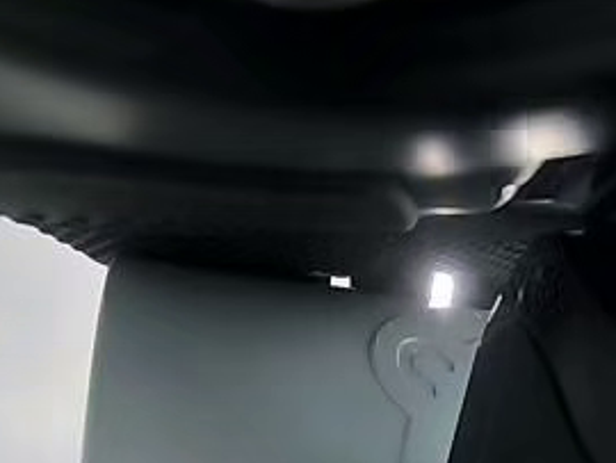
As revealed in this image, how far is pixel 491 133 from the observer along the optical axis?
0.176 feet

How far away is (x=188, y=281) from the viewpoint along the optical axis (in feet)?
0.30

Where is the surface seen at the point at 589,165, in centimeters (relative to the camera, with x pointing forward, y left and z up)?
(5.8, -2.4, 0.5)

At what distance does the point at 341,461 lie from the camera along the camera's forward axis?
8.3cm

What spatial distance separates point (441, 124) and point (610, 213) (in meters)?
0.02

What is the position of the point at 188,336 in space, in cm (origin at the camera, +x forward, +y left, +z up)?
(8.8, 1.5, -1.3)

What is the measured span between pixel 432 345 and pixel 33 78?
0.06 meters

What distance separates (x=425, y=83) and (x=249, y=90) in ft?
0.04

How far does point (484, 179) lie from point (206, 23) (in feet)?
0.08

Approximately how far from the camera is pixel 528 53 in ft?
0.17

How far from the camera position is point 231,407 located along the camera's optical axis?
0.08 metres

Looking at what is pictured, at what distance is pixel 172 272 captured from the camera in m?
0.09

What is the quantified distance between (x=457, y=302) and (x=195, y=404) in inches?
1.49

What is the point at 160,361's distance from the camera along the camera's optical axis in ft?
0.28

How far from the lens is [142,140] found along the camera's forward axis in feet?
0.19

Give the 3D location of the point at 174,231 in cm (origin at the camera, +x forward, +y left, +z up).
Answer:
(7.6, 1.4, 0.0)

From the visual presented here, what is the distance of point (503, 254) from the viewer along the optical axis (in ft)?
0.27
